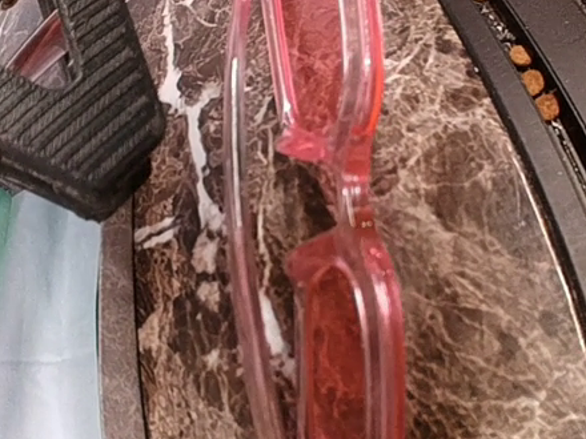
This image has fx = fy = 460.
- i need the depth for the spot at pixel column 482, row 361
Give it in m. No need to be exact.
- approx. 0.09 m
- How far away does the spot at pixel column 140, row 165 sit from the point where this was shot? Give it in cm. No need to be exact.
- approx. 6 cm
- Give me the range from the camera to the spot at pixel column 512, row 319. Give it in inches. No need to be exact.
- approx. 4 in
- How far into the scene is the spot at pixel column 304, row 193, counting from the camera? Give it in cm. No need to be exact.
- approx. 13 cm
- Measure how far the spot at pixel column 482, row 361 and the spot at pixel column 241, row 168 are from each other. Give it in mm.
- approx. 95 mm
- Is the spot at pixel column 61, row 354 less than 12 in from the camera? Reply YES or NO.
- YES
